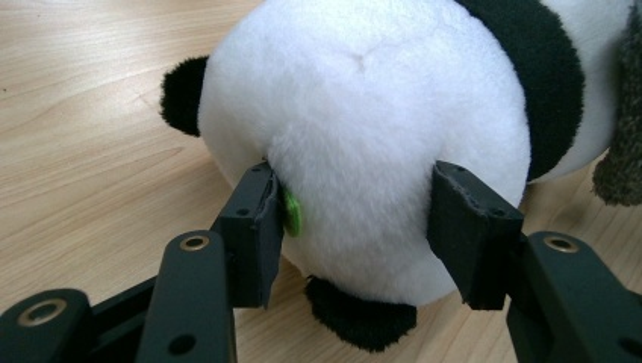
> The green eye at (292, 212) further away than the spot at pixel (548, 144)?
No.
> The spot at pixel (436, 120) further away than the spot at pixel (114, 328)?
Yes.
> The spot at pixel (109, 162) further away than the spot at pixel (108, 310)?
Yes.
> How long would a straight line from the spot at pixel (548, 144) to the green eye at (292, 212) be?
116 mm.
